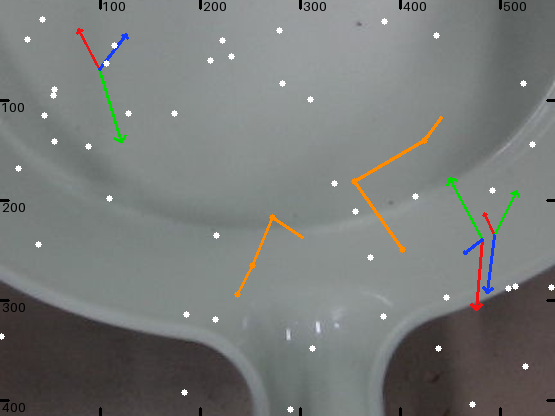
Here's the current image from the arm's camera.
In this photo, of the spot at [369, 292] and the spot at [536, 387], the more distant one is the spot at [536, 387].
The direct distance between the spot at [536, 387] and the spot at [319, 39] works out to 13.8cm.
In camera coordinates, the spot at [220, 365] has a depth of 19.9cm.
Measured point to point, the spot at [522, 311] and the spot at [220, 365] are 10.3cm apart.
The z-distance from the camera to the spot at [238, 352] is 13.1cm.
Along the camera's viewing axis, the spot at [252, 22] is 18.7cm out.
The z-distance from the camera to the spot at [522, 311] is 20.0cm.
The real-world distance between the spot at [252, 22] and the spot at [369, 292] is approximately 9.3cm.
